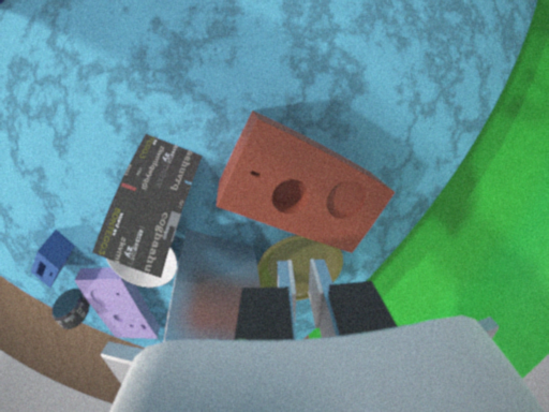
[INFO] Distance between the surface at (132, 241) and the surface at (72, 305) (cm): 28.4 cm
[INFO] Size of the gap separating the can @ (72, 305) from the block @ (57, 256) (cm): 5.7 cm
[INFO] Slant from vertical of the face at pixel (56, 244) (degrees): 0 degrees
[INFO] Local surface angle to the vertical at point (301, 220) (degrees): 90 degrees
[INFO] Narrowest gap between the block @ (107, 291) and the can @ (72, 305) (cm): 0.9 cm
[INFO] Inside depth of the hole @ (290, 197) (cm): 2.2 cm
